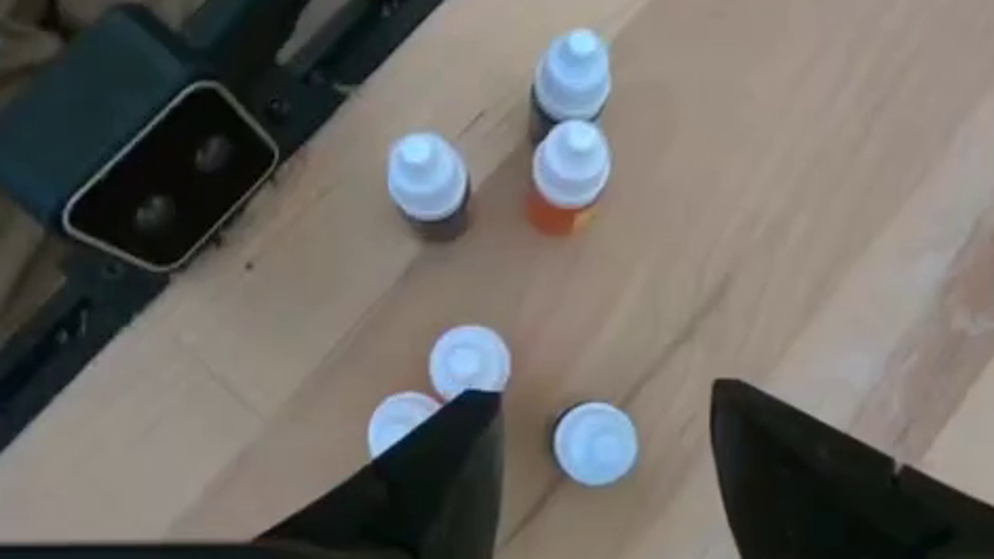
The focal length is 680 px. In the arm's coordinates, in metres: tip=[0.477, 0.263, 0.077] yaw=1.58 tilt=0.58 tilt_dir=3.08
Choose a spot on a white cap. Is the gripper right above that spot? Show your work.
White cap: pixel (594, 433)
Where the gripper would land: (588, 413)
Offset right in the image: about 0.001 m
Offset up in the image: about -0.004 m
Image right, in the arm's axes = (cos(yaw), sin(yaw)) = (cos(1.58), sin(1.58)) = (-0.009, 1.000)
Image up, in the arm's axes = (-sin(yaw), cos(yaw)) = (-1.000, -0.009)
Move = offset right * image right + offset up * image up = 0.001 * (-0.009, 1.000) + (-0.004) * (-1.000, -0.009) = (0.004, 0.001) m
Target = tip + move = (0.477, 0.263) + (0.004, 0.001) = (0.481, 0.264) m
Length of the move = sqrt(0.004^2 + 0.001^2) = 0.004 m
Lined up (within 0.02 m)? 0.004 < 0.02, so yes
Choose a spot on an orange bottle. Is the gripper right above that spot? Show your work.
Orange bottle: pixel (570, 167)
Where the gripper would land: (588, 413)
Offset right in the image: about -0.004 m
Offset up in the image: about 0.052 m
Image right, in the arm's axes = (cos(yaw), sin(yaw)) = (cos(1.58), sin(1.58)) = (-0.009, 1.000)
Image up, in the arm's axes = (-sin(yaw), cos(yaw)) = (-1.000, -0.009)
Move = offset right * image right + offset up * image up = -0.004 * (-0.009, 1.000) + 0.052 * (-1.000, -0.009) = (-0.052, -0.004) m
Target = tip + move = (0.477, 0.263) + (-0.052, -0.004) = (0.425, 0.259) m
Length of the move = sqrt((-0.052)^2 + (-0.004)^2) = 0.052 m
Lined up (within 0.02 m)? 0.052 >= 0.02, so no
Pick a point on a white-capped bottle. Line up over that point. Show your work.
White-capped bottle: pixel (570, 91)
Where the gripper would land: (588, 413)
Offset right in the image: about -0.003 m
Offset up in the image: about 0.070 m
Image right, in the arm's axes = (cos(yaw), sin(yaw)) = (cos(1.58), sin(1.58)) = (-0.009, 1.000)
Image up, in the arm's axes = (-sin(yaw), cos(yaw)) = (-1.000, -0.009)
Move = offset right * image right + offset up * image up = -0.003 * (-0.009, 1.000) + 0.070 * (-1.000, -0.009) = (-0.070, -0.004) m
Target = tip + move = (0.477, 0.263) + (-0.070, -0.004) = (0.407, 0.259) m
Length of the move = sqrt((-0.070)^2 + (-0.004)^2) = 0.070 m
Lined up before the move (within 0.02 m)? 0.070 >= 0.02, so no
